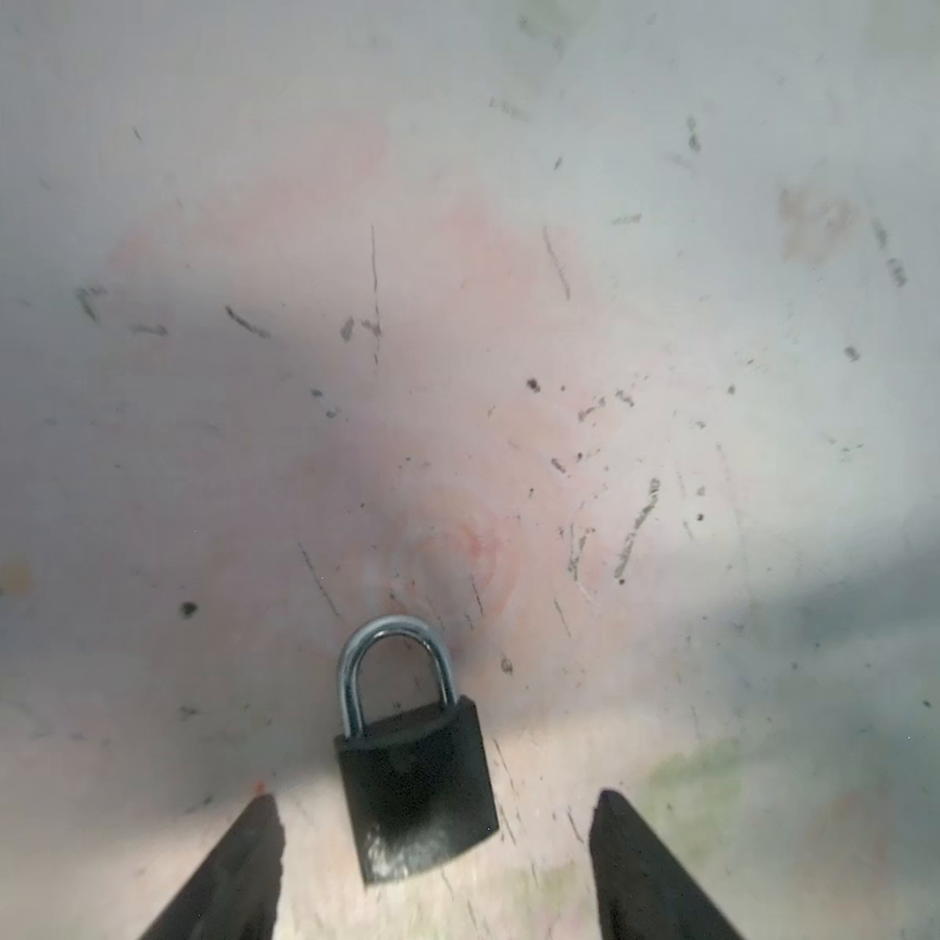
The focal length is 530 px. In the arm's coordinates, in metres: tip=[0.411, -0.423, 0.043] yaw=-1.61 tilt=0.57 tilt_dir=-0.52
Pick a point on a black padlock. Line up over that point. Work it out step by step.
Black padlock: at (413, 761)
Where the gripper would land: (402, 776)
Gap right in the image ≈ 0.002 m
Gap up in the image ≈ 0.002 m
Image right, in the arm's axes = (cos(yaw), sin(yaw)) = (cos(-1.61), sin(-1.61)) = (-0.039, -0.999)
Image up, in the arm's axes = (-sin(yaw), cos(yaw)) = (0.999, -0.039)
Move = gap right × image right + gap up × image up = 0.002 × (-0.039, -0.999) + 0.002 × (0.999, -0.039) = (0.002, -0.002) m
Target = tip + move = (0.411, -0.423) + (0.002, -0.002) = (0.413, -0.425) m
Distance to move = √(0.002² + (-0.002)²) = 0.003 m
Lined up before moving (within 0.02 m)? 0.003 < 0.02, so yes
